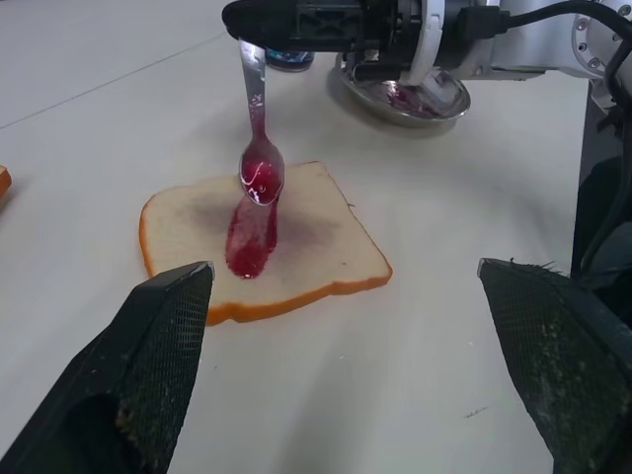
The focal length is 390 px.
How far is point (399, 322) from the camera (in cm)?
22.9
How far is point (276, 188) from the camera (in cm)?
24.7
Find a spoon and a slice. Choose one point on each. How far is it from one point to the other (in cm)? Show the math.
Spoon: pixel (262, 170), depth ≈ 23.9 cm
Slice: pixel (326, 256), depth ≈ 23.6 cm
Difference across the image ≈ 6.5 cm
Depth difference = 23.9 - 23.6 = 0.3 cm
Straight-line distance = √(difference across the image² + depth difference²) = √(6.5² + 0.3²) = 6.5 cm
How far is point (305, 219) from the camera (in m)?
0.25
